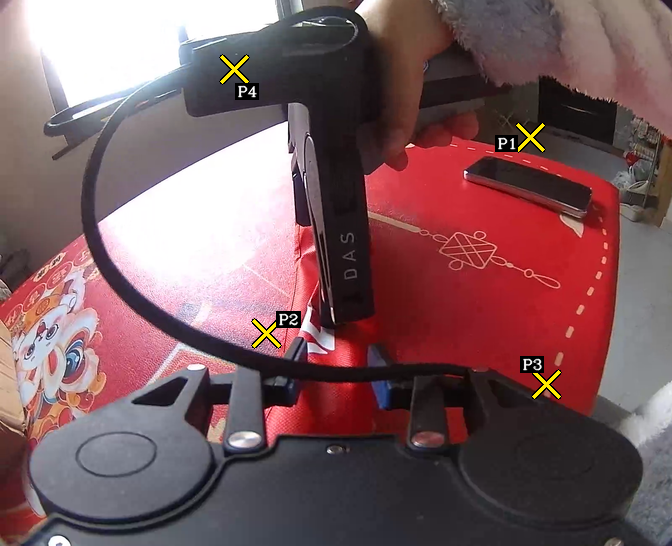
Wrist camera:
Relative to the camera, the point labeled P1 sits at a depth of 2198 millimetres.
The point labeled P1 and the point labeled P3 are 2883 millimetres apart.
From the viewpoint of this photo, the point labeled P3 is 146 millimetres away.
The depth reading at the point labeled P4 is 83 millimetres.
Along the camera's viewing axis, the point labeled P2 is 219 millimetres out.
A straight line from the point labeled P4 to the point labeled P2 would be 175 millimetres long.
